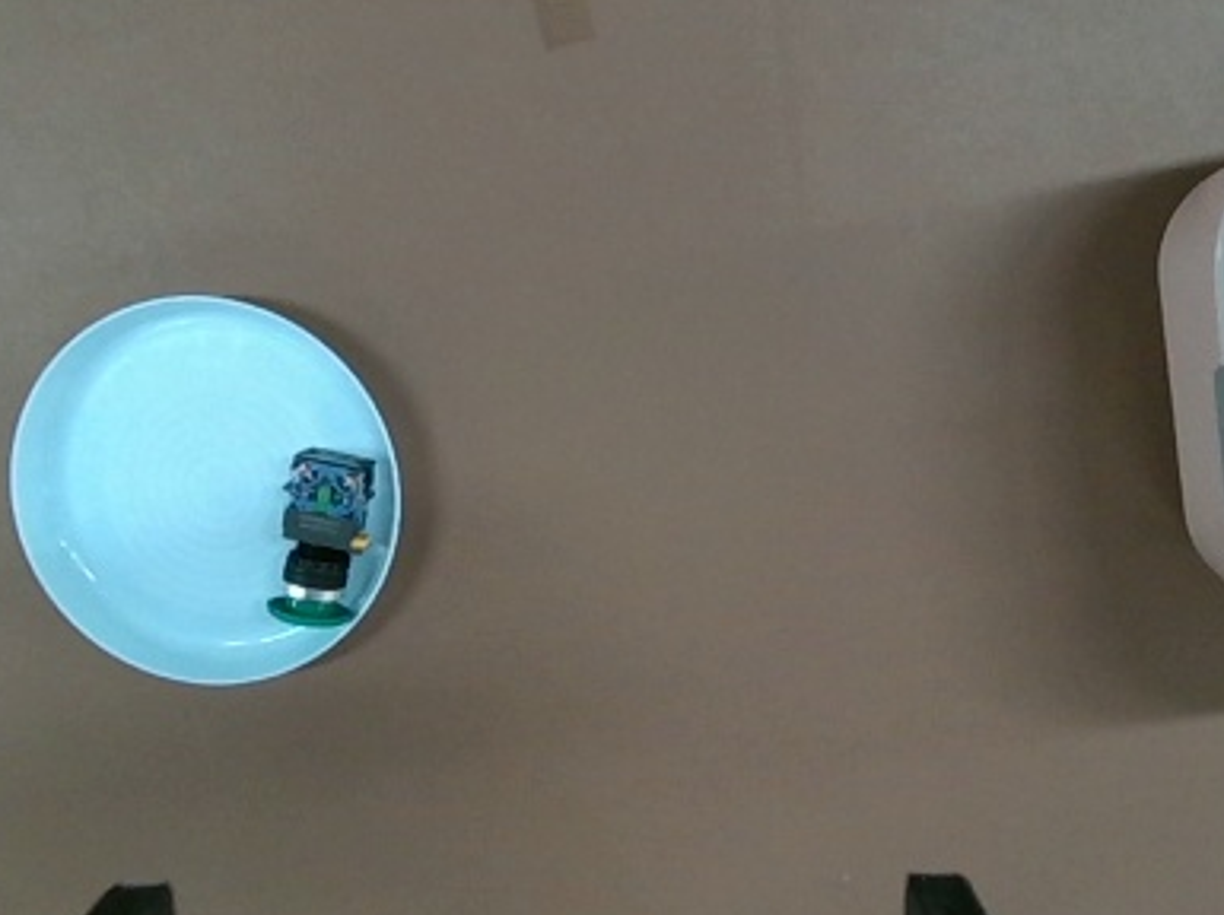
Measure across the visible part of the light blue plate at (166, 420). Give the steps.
Real span ≈ 18.2 cm
Edge pixels: (121, 658), (288, 323)
Span in the image = √((288 − 121)² + (658 − 323)²) = 374 px
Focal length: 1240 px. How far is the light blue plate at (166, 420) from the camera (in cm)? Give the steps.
Distance = focal length × real span / span in the image = 1240 × 18.2 / 374 = 60.3 cm
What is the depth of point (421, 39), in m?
0.55
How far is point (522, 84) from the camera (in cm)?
55.2
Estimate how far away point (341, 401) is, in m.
0.57
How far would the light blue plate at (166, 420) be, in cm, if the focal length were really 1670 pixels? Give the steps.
Distance = focal length × real span / span in the image = 1670 × 18.2 / 374 = 81.3 cm
